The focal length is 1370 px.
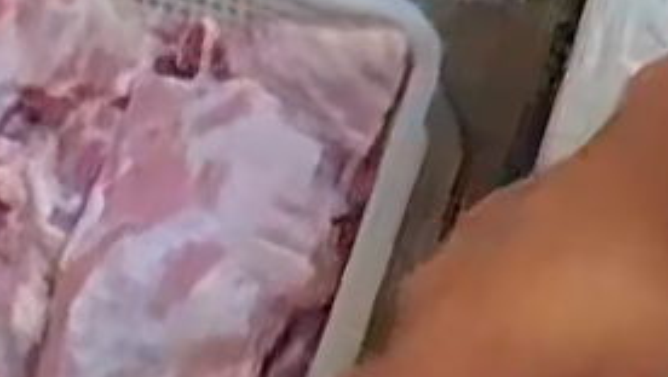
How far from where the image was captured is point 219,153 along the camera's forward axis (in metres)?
0.850

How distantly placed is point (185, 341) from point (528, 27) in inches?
16.08

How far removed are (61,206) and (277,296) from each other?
0.144 meters

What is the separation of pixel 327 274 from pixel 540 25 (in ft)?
1.085

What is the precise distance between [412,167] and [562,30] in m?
0.238

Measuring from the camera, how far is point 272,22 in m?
0.907

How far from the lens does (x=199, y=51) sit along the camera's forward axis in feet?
3.027

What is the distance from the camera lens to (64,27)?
0.912m

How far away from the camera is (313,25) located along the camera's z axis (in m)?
0.898

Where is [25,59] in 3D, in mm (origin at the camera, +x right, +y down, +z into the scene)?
(-204, -86, 897)

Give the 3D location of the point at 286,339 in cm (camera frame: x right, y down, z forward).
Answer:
(-2.9, 9.3, 83.5)

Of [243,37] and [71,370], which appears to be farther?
[243,37]

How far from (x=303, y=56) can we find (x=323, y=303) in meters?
0.168

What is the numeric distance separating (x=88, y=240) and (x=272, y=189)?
118mm

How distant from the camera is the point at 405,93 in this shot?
0.867 m

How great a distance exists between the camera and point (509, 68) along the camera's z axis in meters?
1.092

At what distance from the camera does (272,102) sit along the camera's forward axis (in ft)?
2.864

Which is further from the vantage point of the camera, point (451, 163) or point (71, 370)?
point (451, 163)

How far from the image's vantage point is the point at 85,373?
0.797m

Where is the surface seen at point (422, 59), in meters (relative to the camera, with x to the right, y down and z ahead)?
(0.055, -0.081, 0.858)
